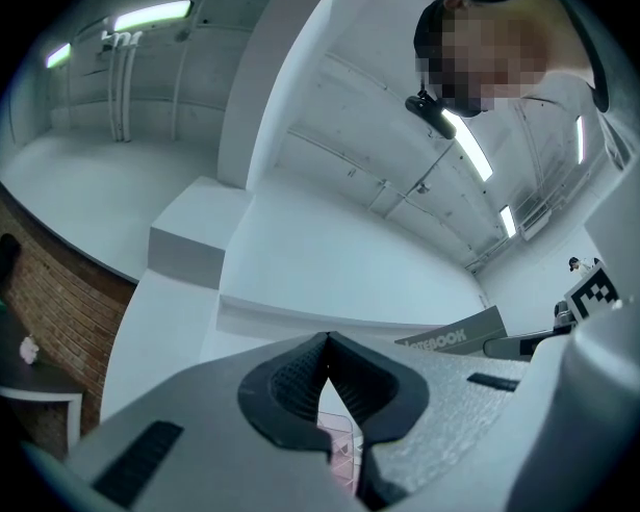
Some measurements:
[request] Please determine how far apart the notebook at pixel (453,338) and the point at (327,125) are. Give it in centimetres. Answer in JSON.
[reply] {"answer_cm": 222.1}
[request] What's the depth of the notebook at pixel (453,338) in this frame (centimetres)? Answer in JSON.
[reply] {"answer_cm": 18.5}
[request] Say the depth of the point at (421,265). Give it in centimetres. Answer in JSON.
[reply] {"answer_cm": 198.5}
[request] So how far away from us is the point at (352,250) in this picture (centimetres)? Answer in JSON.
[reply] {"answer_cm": 143.0}
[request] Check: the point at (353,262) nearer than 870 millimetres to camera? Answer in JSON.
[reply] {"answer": false}
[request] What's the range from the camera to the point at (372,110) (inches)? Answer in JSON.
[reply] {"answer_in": 55.3}
